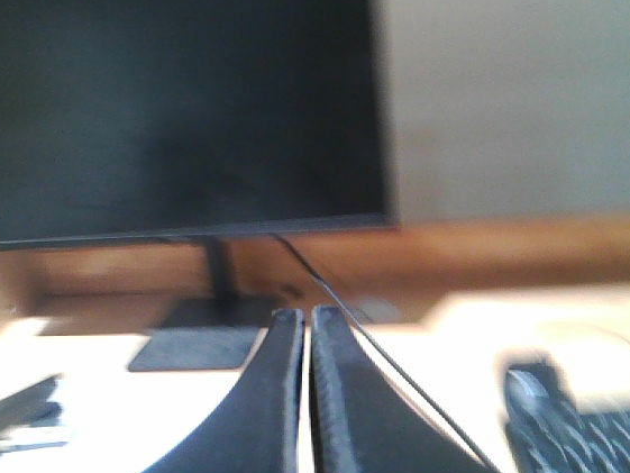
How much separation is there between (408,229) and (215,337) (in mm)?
316

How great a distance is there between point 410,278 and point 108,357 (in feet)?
1.453

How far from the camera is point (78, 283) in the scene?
94.8 centimetres

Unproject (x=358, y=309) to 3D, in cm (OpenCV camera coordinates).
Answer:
(6.2, 10.2, 78.5)

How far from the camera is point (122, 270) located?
922 millimetres

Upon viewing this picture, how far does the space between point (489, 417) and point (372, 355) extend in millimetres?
163

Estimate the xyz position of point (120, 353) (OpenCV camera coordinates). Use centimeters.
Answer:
(-26.1, 15.7, 75.6)

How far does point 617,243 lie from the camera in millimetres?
786

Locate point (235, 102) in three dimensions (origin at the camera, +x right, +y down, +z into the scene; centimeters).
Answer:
(-8.9, -15.0, 61.5)

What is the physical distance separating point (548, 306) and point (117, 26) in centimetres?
62.4

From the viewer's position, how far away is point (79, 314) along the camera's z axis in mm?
887

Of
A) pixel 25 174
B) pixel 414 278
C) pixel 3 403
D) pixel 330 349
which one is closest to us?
pixel 330 349

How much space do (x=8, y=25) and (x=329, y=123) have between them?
39.1 cm

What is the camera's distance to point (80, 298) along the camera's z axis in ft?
3.087

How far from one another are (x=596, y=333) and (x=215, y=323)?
1.583ft

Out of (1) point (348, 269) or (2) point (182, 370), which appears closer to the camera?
(2) point (182, 370)

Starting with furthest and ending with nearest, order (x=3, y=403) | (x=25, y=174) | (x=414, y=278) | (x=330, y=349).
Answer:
(x=414, y=278) > (x=25, y=174) > (x=3, y=403) > (x=330, y=349)

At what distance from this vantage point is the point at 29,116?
666mm

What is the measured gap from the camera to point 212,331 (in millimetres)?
763

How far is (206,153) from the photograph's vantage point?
2.106ft

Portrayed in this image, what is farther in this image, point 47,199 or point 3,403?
point 47,199

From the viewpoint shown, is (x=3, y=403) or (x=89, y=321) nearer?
(x=3, y=403)

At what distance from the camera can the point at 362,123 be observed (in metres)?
0.597
